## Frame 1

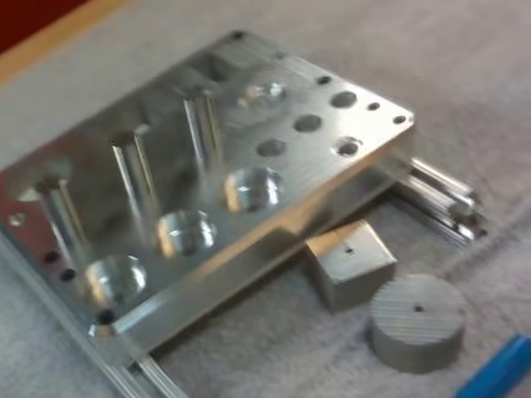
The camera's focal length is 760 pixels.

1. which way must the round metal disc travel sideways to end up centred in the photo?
left
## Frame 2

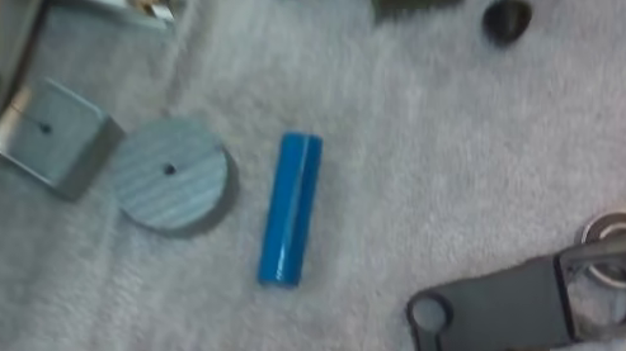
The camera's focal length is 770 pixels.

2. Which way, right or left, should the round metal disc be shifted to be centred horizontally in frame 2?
right
